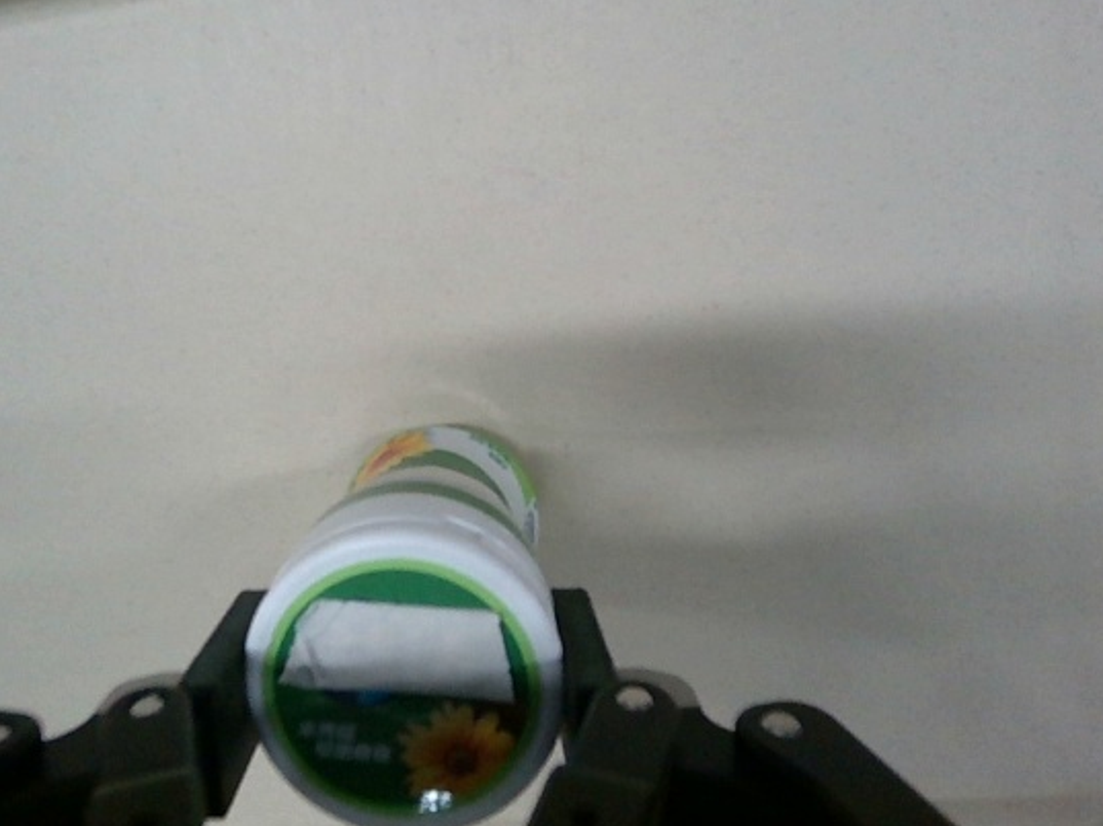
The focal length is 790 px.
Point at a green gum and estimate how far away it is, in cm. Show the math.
Pixel: (405, 707)
Edge pixels: (248, 660), (554, 609)
Apparent span = √((554 − 248)² + (660 − 609)²) = 310 px
Real span ≈ 4.9 cm
Distance = focal length × real span / apparent span = 790 × 4.9 / 310 = 12.5 cm
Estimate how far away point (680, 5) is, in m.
0.194
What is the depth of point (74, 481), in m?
0.229
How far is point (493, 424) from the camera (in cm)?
21.4
